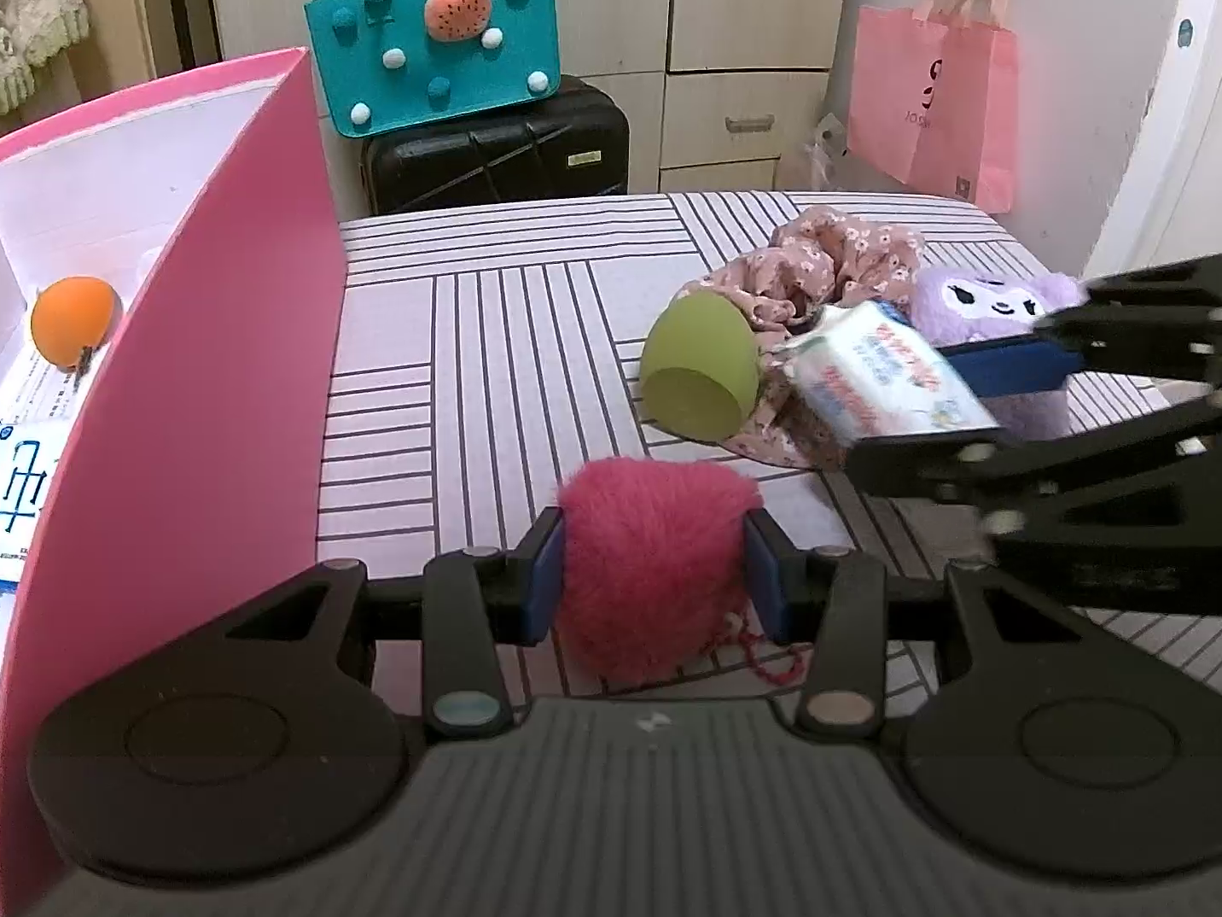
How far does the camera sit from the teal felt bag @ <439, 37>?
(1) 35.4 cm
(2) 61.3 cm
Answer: 2
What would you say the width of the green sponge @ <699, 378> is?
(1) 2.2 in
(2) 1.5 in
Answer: 2
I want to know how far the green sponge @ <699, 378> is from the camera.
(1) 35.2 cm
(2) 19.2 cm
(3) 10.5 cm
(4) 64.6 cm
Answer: 2
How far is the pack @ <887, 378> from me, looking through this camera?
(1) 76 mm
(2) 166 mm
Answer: 2
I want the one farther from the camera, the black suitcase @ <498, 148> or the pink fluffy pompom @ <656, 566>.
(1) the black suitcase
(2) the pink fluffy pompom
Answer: 1
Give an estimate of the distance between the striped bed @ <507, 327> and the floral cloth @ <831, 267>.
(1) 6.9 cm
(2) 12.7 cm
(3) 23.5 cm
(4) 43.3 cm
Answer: 2
